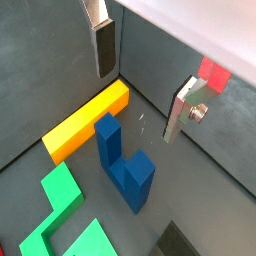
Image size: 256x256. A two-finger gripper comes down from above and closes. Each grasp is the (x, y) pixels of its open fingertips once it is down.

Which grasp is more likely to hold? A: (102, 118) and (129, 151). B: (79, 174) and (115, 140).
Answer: A

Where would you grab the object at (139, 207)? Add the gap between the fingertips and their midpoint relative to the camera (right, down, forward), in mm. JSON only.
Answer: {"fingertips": [[112, 192], [146, 149]], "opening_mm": 75, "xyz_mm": [9, 46, 237]}

